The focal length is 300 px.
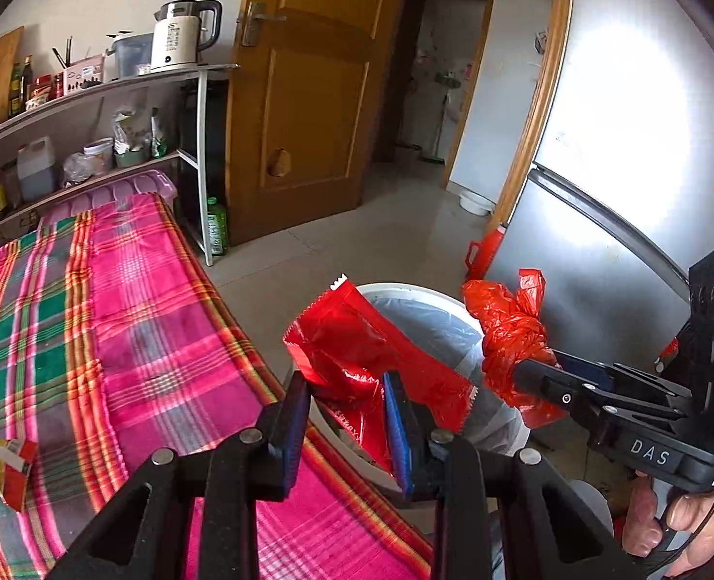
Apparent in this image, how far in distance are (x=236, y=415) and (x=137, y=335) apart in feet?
0.336

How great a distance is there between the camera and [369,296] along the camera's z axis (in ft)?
1.120

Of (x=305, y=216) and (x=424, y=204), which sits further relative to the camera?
(x=424, y=204)

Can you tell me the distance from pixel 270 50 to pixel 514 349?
112.8cm

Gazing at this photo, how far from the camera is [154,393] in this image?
5.86 inches

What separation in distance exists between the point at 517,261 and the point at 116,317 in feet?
2.323

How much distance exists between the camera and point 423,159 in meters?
3.114

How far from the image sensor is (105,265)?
0.225 m

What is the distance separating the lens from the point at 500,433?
25.5 centimetres

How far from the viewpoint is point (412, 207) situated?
1.903 metres

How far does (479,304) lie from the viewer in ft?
0.689

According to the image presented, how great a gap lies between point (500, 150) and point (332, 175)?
56.64 inches

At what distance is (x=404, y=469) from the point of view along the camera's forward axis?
6.7 centimetres

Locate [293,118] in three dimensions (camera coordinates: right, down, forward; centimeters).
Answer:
(-24.4, -68.3, 102.9)

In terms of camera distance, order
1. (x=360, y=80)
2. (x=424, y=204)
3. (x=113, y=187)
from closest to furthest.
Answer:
(x=113, y=187), (x=360, y=80), (x=424, y=204)

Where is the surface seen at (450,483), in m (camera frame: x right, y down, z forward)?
(0.022, 0.045, 0.056)

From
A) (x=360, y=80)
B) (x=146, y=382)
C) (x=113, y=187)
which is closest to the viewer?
(x=146, y=382)

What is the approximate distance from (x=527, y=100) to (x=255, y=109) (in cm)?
190.0

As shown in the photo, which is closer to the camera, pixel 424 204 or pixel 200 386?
pixel 200 386

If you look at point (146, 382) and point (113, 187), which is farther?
point (113, 187)

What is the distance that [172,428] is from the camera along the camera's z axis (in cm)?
13.6

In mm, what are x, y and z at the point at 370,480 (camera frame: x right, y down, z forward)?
(11, 130, 175)

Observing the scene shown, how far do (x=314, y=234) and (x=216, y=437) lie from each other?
128.3 centimetres
